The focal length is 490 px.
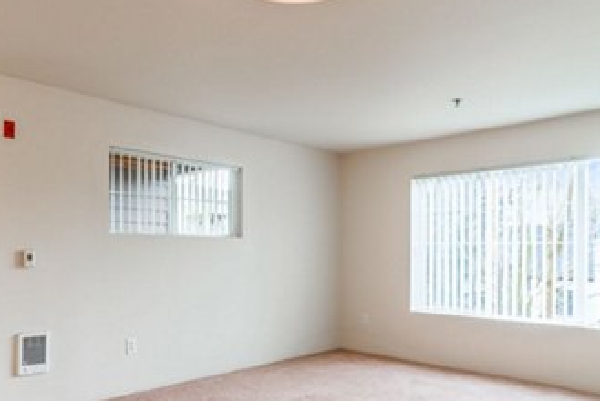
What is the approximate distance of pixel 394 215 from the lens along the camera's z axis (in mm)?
5946

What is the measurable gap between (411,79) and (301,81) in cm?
78

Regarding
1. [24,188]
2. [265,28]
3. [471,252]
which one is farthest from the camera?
[471,252]

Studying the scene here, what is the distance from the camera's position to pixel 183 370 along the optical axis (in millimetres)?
4401

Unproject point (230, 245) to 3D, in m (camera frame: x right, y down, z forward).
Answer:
(-0.73, 0.47, 5.00)

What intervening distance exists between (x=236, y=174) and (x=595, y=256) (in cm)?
342

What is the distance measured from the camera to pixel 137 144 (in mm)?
4221

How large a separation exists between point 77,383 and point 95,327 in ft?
1.51

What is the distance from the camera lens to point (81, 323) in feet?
12.0

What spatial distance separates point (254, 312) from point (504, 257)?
103 inches

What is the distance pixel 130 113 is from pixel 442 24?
2.57 m

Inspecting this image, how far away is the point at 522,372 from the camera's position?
494 cm

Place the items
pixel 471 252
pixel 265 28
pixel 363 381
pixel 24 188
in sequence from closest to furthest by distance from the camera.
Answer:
pixel 265 28 → pixel 24 188 → pixel 363 381 → pixel 471 252

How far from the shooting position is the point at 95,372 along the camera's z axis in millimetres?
3722

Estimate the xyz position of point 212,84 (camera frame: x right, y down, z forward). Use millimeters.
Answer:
(-686, -869, 3771)

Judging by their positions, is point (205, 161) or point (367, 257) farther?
point (367, 257)

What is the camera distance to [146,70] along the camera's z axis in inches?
134

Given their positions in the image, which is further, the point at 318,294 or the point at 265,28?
the point at 318,294

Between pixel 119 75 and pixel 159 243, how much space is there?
1.53 m

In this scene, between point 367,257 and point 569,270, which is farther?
point 367,257

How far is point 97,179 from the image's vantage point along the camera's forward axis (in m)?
3.89

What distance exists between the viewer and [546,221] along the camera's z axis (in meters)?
5.08

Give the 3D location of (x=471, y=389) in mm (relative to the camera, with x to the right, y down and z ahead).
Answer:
(1499, 1700, 4519)
